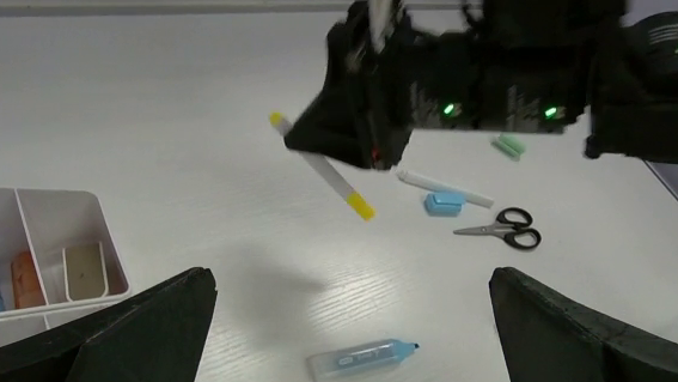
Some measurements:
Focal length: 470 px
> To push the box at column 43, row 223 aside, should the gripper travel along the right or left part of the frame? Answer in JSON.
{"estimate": "left"}
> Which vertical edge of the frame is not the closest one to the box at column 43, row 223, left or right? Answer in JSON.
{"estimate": "right"}
